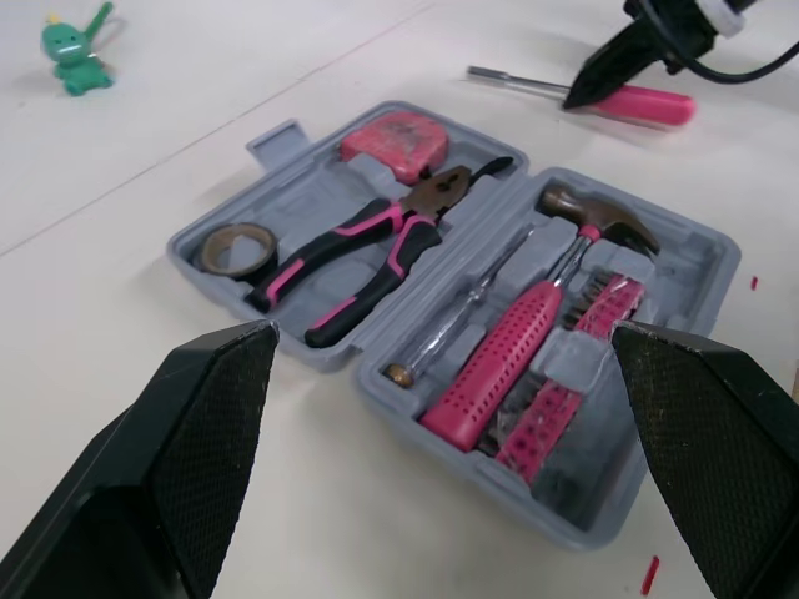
> left or right: which way must the tape roll @ x=222, y=256 shift to be centred horizontally in the frame?
right
> Imagine the robot picked up the screwdriver @ x=639, y=105 and placed it at the tool case @ x=578, y=499. Would it have moved the object closer to the camera or farther from the camera?
closer
> Which direction, right or left, would a robot push the tape roll @ x=222, y=256 to get it to the tool case @ x=578, y=499?
right
> Looking at the picture, would you say the screwdriver @ x=639, y=105 is left or right of the tape roll @ x=222, y=256?
right
> Horizontal direction for moving the pliers @ x=412, y=217 to the screwdriver @ x=639, y=105? (left/right)
right
> Is the tape roll @ x=222, y=256 more than 20 mm in width?
yes
> With respect to the image's vertical axis, is the tool case @ x=578, y=499 displaced down or up from the pliers @ x=412, y=217?
down
